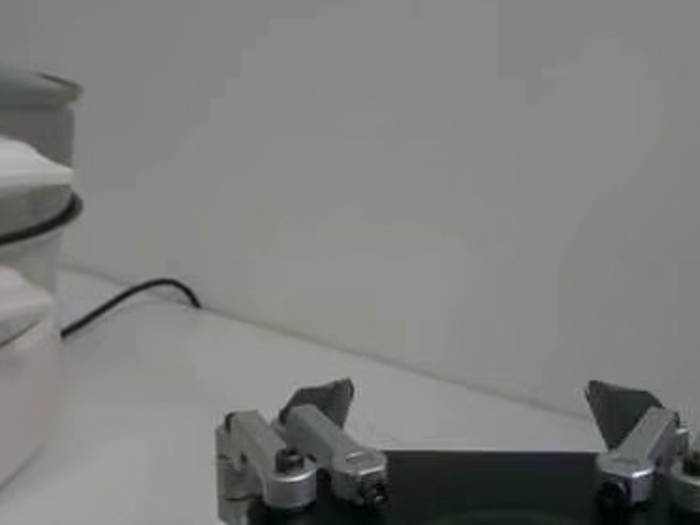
what is distance of the surface at (243, 217) to the camera
[A] 63 cm [B] 16 cm [C] 25 cm [D] 40 cm
[A]
whats closer to the camera the surface at (668, 403) or the surface at (294, 87)
[A] the surface at (294, 87) [B] the surface at (668, 403)
[B]
The surface at (452, 379) — depth?
[A] 26 cm [B] 56 cm
[B]
How far are the surface at (243, 217) and the surface at (294, 87) from each other?
[A] 7 cm [B] 14 cm
[B]
How far does the surface at (584, 414) sit from the surface at (452, 379)?
[A] 12 cm [B] 6 cm [C] 8 cm
[A]
